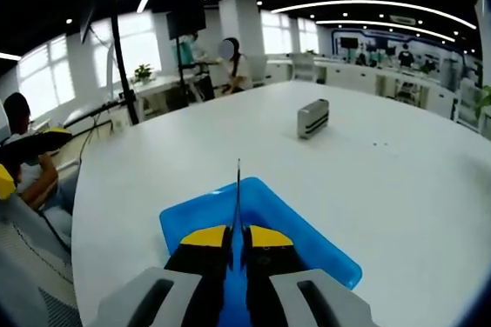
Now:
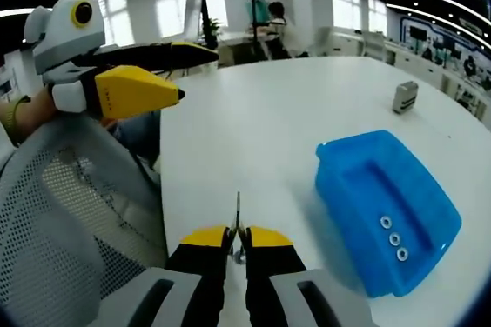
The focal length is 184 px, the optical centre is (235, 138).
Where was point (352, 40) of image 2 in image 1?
[281, 65]
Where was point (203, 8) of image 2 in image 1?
[119, 63]
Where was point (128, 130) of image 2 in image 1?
[67, 191]
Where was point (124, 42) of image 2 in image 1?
[66, 94]
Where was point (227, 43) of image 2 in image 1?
[156, 90]
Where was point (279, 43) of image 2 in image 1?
[209, 82]
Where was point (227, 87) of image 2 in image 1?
[134, 146]
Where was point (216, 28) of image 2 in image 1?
[148, 74]
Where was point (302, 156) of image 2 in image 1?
hidden
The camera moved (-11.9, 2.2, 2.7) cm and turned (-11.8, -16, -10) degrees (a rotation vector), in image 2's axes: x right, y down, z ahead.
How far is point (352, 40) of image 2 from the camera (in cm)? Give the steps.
Match in image 1: (281, 65)
Lens distortion: too large to triangulate
Estimated depth ≈ 226.1 cm
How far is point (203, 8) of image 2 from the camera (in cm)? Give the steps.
Match in image 1: (119, 63)
Lens distortion: too large to triangulate
Estimated depth ≈ 67.0 cm
